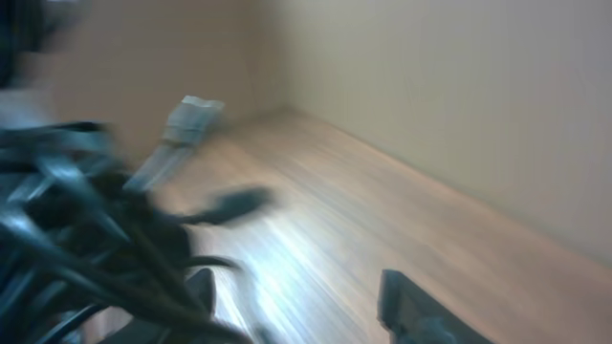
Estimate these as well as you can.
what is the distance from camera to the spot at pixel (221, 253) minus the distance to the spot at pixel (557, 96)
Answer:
Estimated 122 millimetres.
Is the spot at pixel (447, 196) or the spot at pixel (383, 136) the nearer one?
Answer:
I'd say the spot at pixel (447, 196).
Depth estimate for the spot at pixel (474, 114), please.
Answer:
Somewhere near 602 millimetres.
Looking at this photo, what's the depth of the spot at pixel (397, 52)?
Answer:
Its depth is about 686 millimetres.
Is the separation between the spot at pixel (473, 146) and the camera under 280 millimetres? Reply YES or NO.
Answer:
NO.
